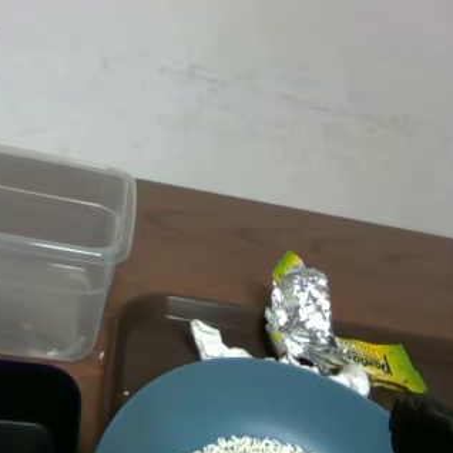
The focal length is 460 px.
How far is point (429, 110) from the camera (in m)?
0.59
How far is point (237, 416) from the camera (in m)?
0.29
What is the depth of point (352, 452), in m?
0.28
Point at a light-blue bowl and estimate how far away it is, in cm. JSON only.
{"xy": [240, 396], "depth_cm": 28.8}
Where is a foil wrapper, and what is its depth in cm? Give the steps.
Location: (301, 328)
Edges: (267, 324), (330, 306)
Size in pixels = sqrt((330 - 267)^2 + (324 - 306)^2) = 66 px
Real size ≈ 5.3 cm
Distance from the camera = focal length * real size / size in pixels = 460 * 5.3 / 66 = 36.9 cm
